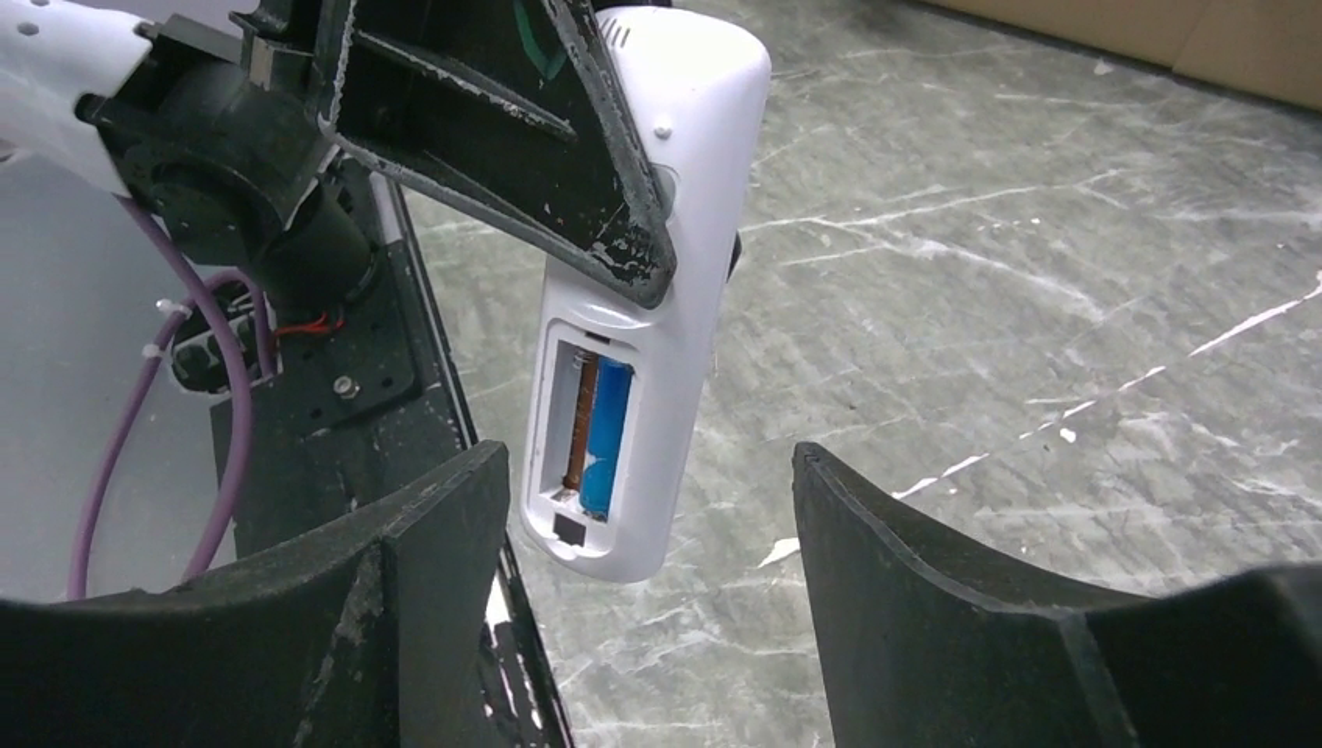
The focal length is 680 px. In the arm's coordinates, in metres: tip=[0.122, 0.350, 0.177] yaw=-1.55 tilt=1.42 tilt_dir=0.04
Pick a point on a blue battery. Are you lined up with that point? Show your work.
Blue battery: at (613, 374)
Spot straight below the gripper: (665, 498)
Gap right in the picture ≈ -0.009 m
Gap up in the picture ≈ 0.021 m
Picture right, in the arm's axes = (cos(yaw), sin(yaw)) = (cos(-1.55), sin(-1.55)) = (0.021, -1.000)
Picture up, in the arm's axes = (-sin(yaw), cos(yaw)) = (1.000, 0.021)
Move = gap right × picture right + gap up × picture up = -0.009 × (0.021, -1.000) + 0.021 × (1.000, 0.021) = (0.021, 0.009) m
Target = tip + move = (0.122, 0.350) + (0.021, 0.009) = (0.143, 0.359) m
Length of the move = √(0.021² + 0.009²) = 0.023 m
Lined up (within 0.02 m)? 0.023 ≥ 0.02, so no
